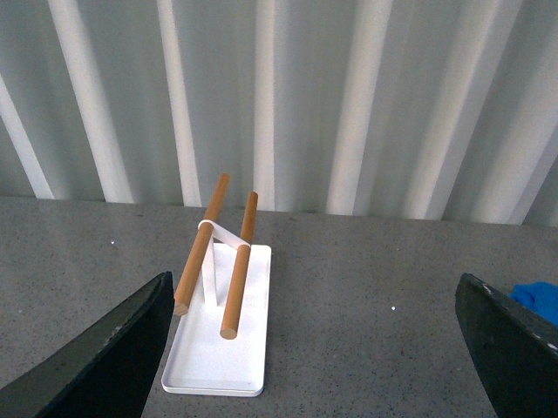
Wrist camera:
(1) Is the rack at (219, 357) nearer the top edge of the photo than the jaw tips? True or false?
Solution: False.
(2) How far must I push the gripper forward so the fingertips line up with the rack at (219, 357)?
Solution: 188 millimetres.
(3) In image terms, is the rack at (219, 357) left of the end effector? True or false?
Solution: True.
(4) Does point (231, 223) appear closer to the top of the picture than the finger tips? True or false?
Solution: True.
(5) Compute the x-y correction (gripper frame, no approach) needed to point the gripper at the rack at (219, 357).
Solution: 77 millimetres to the left, 276 millimetres down.
